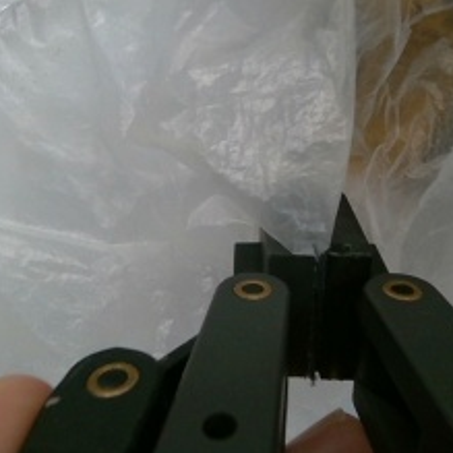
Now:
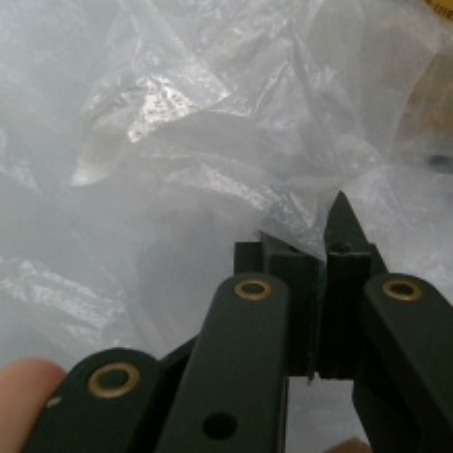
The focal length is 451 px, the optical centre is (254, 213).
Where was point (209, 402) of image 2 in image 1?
on the gripper
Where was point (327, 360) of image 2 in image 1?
on the gripper
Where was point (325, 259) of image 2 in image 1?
on the gripper
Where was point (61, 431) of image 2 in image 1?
on the gripper
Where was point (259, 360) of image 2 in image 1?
on the gripper
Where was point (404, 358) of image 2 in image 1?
on the gripper
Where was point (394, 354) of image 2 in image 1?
on the gripper
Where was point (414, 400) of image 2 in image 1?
on the gripper
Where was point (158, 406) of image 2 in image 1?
on the gripper
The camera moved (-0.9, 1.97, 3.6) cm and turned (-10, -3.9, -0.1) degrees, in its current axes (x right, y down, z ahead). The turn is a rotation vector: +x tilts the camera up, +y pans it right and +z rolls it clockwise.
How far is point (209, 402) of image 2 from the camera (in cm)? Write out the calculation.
Match in image 1: it moves with the camera, so can't triangulate
Depth by eye ~ 5.2 cm
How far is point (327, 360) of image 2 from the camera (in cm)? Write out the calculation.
Match in image 1: it moves with the camera, so can't triangulate
Depth by eye ~ 8.4 cm
